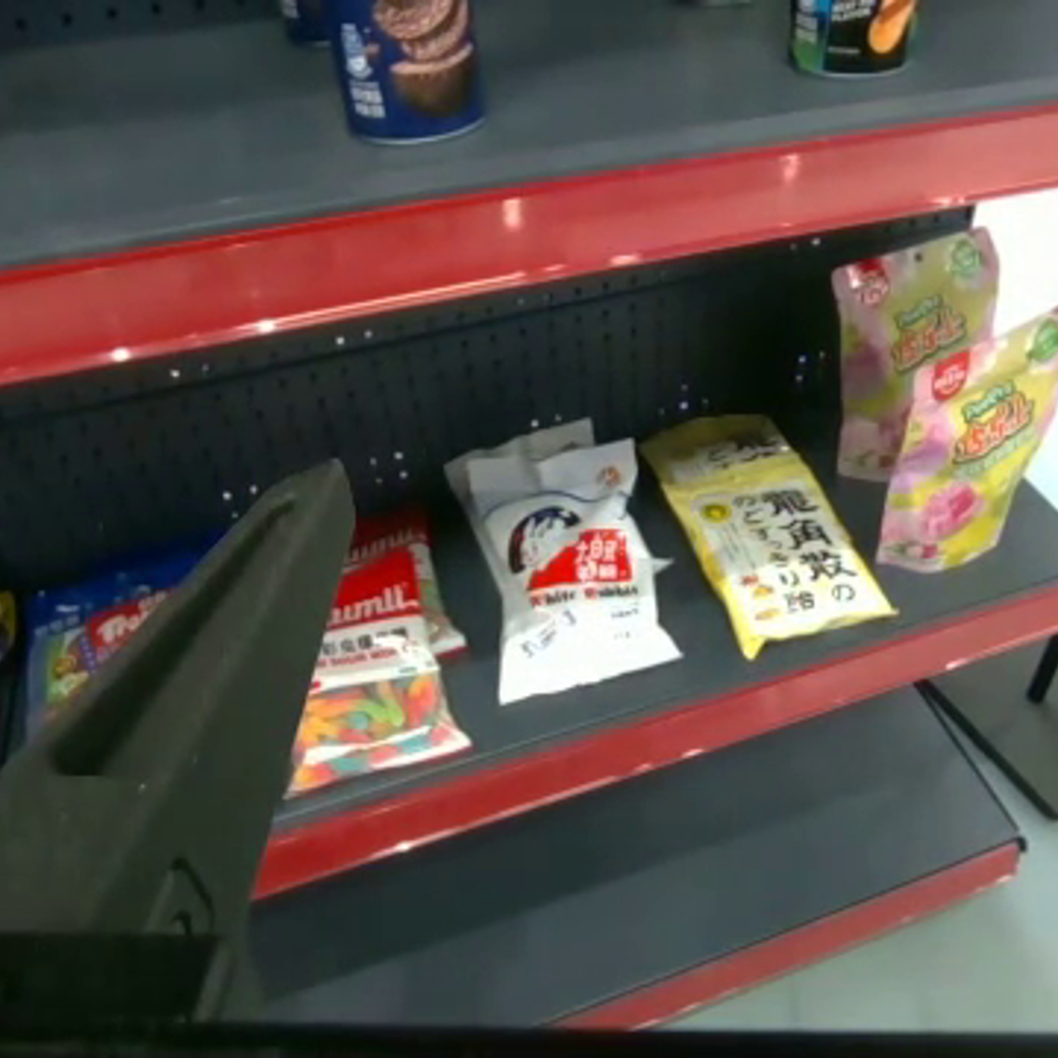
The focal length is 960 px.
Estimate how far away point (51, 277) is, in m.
0.36
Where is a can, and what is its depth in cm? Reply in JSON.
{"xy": [386, 45], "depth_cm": 40.5}
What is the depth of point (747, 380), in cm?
95.6
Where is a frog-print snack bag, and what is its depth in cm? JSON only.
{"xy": [985, 395], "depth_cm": 74.7}
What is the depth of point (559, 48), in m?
0.54
